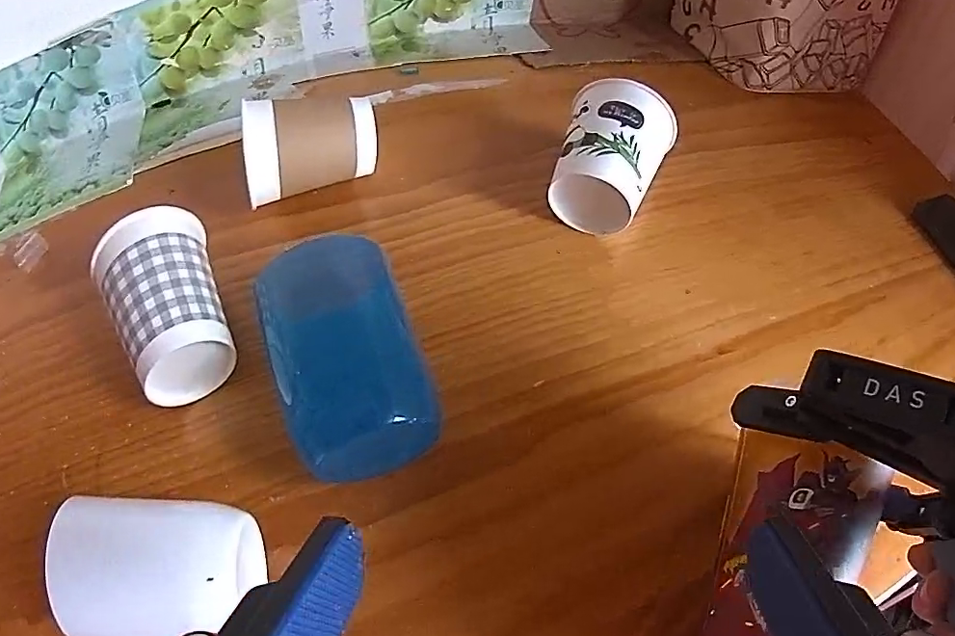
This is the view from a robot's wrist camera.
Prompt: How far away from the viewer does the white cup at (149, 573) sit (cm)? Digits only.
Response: 17.5

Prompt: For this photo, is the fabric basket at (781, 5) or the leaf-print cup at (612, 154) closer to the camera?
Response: leaf-print cup

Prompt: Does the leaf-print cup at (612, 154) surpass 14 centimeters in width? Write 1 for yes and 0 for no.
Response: 0

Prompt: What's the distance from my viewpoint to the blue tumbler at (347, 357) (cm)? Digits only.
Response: 23.7

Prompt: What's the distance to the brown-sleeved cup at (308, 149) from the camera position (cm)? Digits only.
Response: 31.4

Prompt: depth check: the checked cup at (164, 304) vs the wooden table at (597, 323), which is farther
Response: wooden table

